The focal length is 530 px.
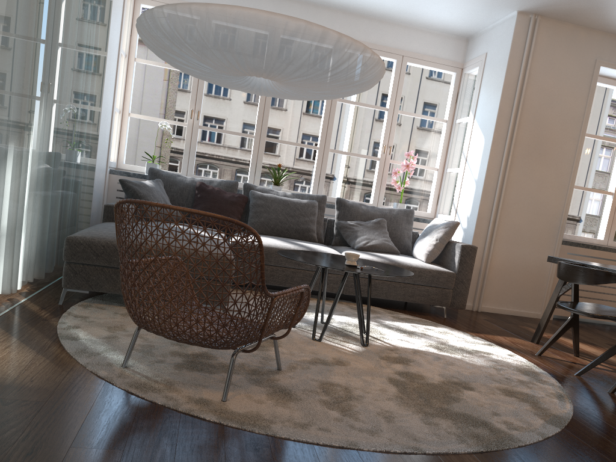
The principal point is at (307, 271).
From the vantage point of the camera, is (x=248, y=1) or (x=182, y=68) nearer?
(x=182, y=68)

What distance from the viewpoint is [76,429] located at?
166 cm

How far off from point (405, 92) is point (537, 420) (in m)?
55.1

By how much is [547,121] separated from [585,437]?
368cm

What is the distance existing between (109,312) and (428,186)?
2085 inches

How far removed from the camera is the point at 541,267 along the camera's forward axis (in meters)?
5.29

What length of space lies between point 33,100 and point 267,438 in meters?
2.17

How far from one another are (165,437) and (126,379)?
481 mm

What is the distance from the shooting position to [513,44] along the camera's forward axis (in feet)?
16.0

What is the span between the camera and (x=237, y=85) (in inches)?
133

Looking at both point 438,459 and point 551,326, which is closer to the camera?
point 438,459

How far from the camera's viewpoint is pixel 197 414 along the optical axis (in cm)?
188

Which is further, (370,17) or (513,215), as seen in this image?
(370,17)

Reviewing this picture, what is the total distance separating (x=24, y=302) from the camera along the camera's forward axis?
299 centimetres

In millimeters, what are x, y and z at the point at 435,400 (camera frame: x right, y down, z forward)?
(580, 592, 2423)

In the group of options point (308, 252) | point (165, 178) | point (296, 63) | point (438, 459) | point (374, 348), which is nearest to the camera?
point (438, 459)

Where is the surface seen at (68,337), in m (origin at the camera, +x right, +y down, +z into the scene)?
(-1.12, 0.31, 2.49)

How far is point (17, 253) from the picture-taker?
2.81 m

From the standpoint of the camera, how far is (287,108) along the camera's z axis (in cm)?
5812

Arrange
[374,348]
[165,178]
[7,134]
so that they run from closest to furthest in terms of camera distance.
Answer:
1. [7,134]
2. [374,348]
3. [165,178]

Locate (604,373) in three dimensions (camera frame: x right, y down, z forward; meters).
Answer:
(1.94, 0.67, 3.47)

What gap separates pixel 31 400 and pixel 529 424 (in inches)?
77.4

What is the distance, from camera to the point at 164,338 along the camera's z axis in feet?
8.82
